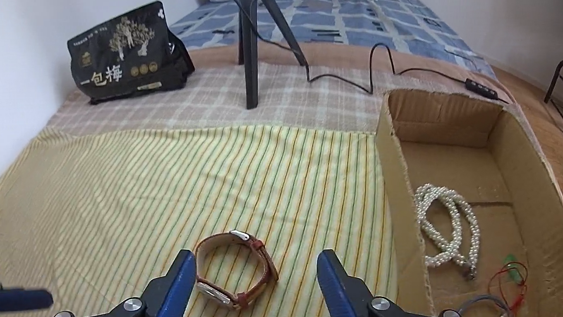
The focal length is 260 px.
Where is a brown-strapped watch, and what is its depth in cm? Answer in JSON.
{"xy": [216, 293], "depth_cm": 16.0}
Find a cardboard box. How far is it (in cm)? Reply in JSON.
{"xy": [458, 141], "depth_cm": 21.4}
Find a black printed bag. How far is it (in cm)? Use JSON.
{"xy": [129, 56], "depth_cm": 34.2}
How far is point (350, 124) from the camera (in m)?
0.268
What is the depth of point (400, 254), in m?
0.158
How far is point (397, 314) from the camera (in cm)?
6.4
